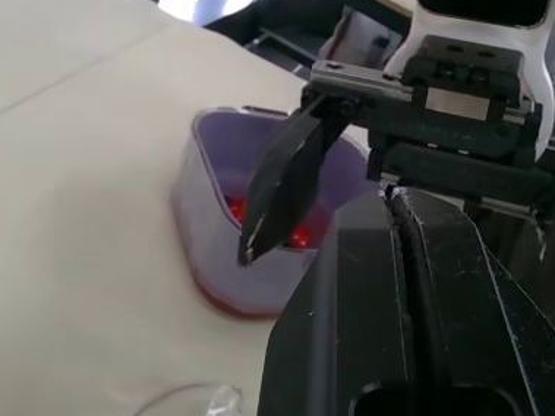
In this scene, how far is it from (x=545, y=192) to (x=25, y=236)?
309mm

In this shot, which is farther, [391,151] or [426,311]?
[391,151]

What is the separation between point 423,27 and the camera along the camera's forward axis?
17.3 centimetres

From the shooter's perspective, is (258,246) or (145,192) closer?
(258,246)

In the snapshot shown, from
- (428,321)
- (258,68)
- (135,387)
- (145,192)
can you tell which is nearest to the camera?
(428,321)

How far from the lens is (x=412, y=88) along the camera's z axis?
0.565 feet

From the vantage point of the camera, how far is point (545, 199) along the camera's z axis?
0.529ft

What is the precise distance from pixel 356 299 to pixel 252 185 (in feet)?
0.310

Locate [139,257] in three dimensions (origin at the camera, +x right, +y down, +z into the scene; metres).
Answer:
(-0.088, 0.031, 0.385)

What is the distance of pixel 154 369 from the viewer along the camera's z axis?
0.326m

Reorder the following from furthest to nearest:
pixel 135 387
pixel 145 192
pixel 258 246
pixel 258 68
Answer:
pixel 258 68 → pixel 145 192 → pixel 135 387 → pixel 258 246

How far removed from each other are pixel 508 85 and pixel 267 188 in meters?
0.076

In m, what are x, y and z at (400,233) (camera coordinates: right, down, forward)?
(0.017, 0.003, 0.077)

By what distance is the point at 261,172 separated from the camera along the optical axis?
15.5 centimetres

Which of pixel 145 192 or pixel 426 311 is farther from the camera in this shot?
pixel 145 192

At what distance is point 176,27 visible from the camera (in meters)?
0.682

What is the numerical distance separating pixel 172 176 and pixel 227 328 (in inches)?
5.67

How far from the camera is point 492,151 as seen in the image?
6.58 inches

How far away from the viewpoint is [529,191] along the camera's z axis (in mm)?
166

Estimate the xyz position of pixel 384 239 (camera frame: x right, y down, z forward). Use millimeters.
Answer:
(14, 4, 74)

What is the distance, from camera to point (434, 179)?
177 millimetres

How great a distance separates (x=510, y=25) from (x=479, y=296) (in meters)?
0.126

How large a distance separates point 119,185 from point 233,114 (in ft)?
0.318
